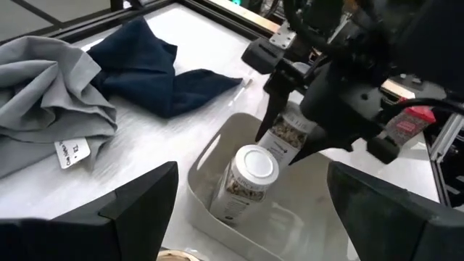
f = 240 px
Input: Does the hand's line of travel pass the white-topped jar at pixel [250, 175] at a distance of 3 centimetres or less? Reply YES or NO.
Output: NO
